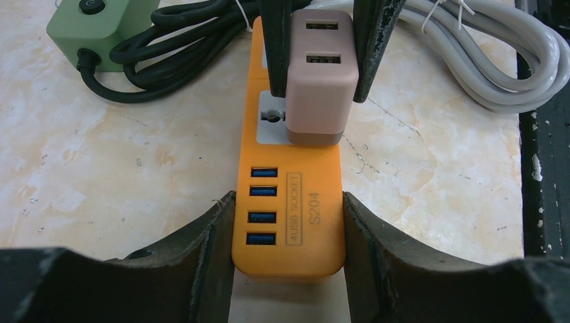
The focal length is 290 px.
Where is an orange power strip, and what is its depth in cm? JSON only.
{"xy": [288, 245], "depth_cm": 12.1}
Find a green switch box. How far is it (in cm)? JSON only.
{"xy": [91, 23], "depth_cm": 18.5}
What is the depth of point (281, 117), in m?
0.150
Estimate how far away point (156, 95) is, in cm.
18.6
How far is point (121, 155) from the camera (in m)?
0.174
